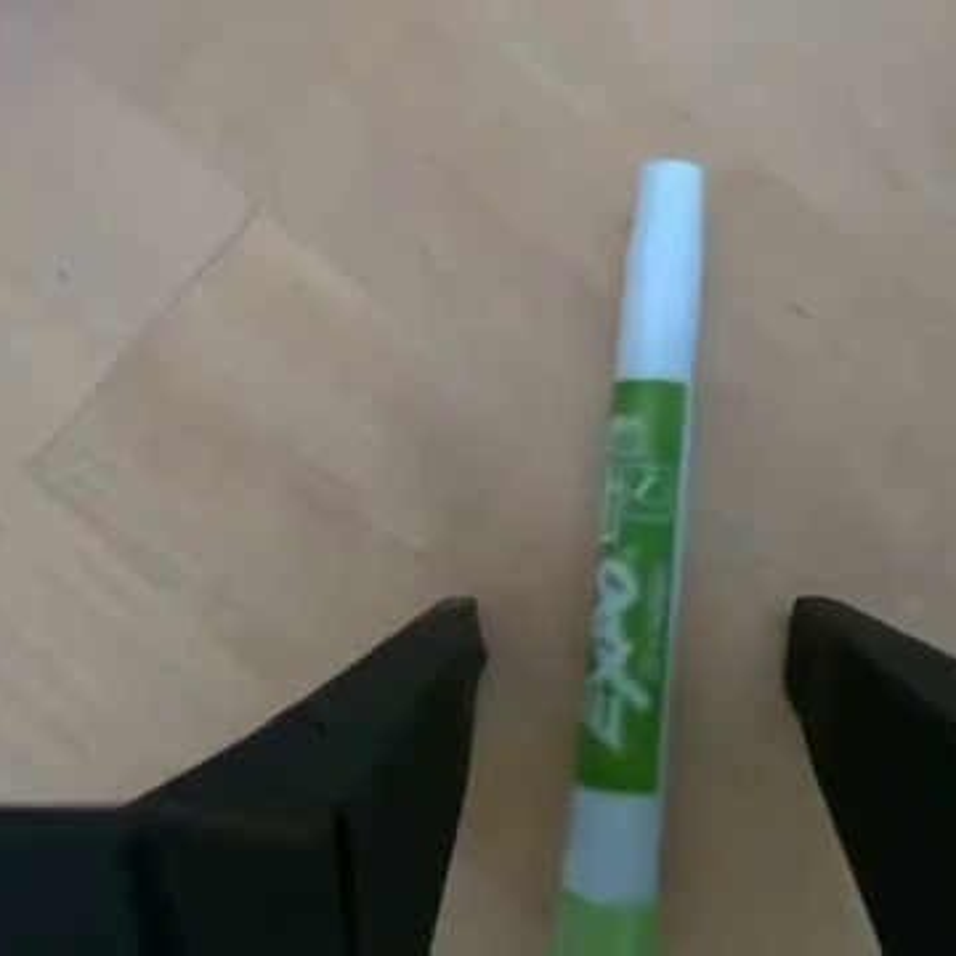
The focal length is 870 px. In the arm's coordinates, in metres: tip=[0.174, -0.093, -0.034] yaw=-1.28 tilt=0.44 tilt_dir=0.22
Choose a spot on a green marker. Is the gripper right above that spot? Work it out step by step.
Green marker: at (628, 582)
Going straight down, the gripper lands at: (630, 637)
Offset right in the image ≈ -0.004 m
Offset up in the image ≈ 0.007 m
Image right, in the arm's axes = (cos(yaw), sin(yaw)) = (cos(-1.28), sin(-1.28)) = (0.287, -0.958)
Image up, in the arm's axes = (-sin(yaw), cos(yaw)) = (0.958, 0.287)
Move = offset right × image right + offset up × image up = -0.004 × (0.287, -0.958) + 0.007 × (0.958, 0.287) = (0.006, 0.006) m
Target = tip + move = (0.174, -0.093) + (0.006, 0.006) = (0.180, -0.087) m
Length of the move = √(0.006² + 0.006²) = 0.008 m
Lined up (within 0.02 m)? 0.008 < 0.02, so yes
